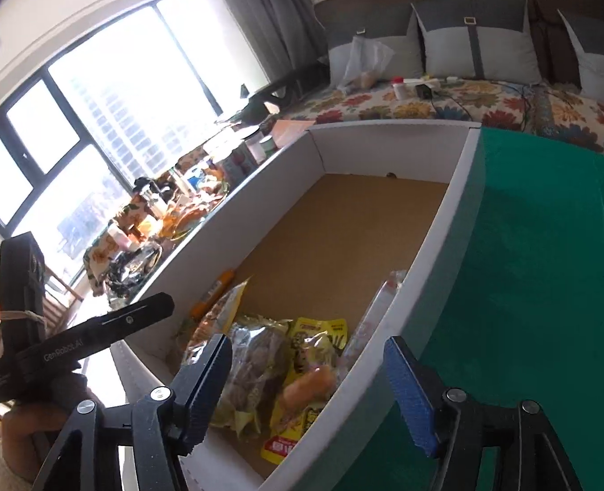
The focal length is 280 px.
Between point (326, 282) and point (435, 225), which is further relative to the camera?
point (326, 282)

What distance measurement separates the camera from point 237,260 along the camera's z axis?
0.438m

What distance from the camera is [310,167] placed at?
20.20 inches

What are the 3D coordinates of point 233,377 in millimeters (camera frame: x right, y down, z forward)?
(-66, 125, 236)

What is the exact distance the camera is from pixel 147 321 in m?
0.166

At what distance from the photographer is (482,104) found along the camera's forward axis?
67.4 centimetres

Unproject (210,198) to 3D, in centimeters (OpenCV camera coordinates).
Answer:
(-24.5, -12.8, 70.2)

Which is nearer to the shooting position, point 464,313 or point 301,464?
point 301,464

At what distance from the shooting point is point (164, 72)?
2.198 meters

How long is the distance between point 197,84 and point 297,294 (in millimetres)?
3100

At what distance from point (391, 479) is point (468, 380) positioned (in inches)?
4.31

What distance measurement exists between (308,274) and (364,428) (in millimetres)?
223

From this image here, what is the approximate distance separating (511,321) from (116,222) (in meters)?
1.320

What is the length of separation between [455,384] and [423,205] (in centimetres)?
25.3

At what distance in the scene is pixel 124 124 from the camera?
209.9 cm

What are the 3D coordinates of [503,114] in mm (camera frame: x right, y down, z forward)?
(606, -415, 597)

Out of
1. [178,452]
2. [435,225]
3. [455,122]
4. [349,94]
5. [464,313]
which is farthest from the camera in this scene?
[349,94]

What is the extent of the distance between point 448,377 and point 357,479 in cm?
12.1

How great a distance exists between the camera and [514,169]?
1.099ft

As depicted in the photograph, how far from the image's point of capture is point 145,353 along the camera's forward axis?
323 millimetres

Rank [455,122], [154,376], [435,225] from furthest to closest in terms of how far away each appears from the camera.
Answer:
[455,122] → [154,376] → [435,225]

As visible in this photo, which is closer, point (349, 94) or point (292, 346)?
point (292, 346)

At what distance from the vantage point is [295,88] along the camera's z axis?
150.0 cm
